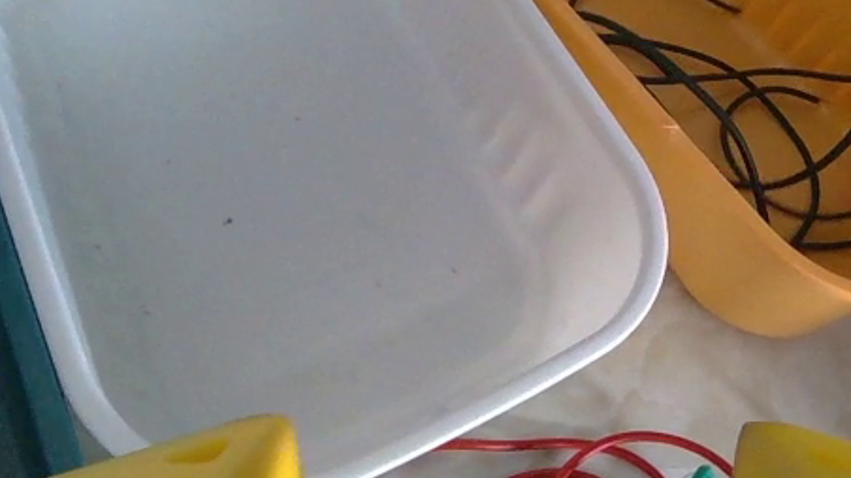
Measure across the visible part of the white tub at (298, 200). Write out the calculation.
True span ≈ 16.4 cm
Edges: (3, 207), (546, 20)
Span in pixels = sqrt((546 - 3)^2 + (207 - 20)^2) = 574 px
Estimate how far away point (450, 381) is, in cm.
24.2
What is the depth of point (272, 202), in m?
0.258
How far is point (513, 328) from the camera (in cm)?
25.7
